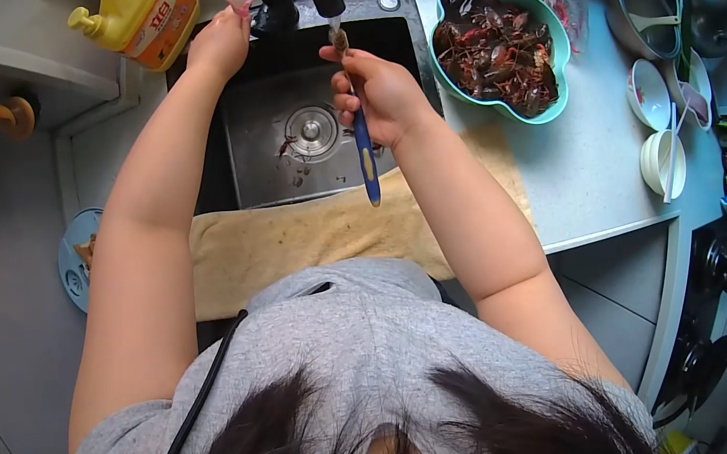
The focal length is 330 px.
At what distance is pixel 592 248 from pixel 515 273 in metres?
2.314

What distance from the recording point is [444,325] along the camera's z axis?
0.700 feet

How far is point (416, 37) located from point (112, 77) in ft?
1.737

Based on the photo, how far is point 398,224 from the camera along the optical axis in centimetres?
52.1

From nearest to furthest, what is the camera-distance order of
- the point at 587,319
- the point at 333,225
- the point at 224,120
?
the point at 333,225 → the point at 224,120 → the point at 587,319

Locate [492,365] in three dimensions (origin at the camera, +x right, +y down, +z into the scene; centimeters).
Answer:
(8.3, 8.6, 18.2)

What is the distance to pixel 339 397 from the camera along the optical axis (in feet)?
0.515

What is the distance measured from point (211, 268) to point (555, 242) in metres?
0.627

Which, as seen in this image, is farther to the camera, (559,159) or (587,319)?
(587,319)

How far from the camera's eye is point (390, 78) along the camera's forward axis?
265mm

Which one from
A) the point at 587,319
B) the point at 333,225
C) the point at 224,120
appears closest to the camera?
the point at 333,225

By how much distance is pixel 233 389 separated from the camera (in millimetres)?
164

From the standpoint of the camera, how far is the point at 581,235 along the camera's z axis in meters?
0.557

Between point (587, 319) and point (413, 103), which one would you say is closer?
point (413, 103)

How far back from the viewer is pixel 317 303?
0.226 meters

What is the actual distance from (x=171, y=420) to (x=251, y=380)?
0.187 feet

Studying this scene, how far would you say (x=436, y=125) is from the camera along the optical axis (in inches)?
10.76

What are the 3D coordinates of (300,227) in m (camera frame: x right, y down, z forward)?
(-0.097, 0.001, 0.505)

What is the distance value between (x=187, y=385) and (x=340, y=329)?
4.07 inches

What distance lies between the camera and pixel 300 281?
13.35 inches

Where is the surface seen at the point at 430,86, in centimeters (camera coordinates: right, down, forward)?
(11.4, -23.5, 50.4)

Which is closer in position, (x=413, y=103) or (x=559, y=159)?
(x=413, y=103)

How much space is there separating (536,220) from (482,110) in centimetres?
22.1
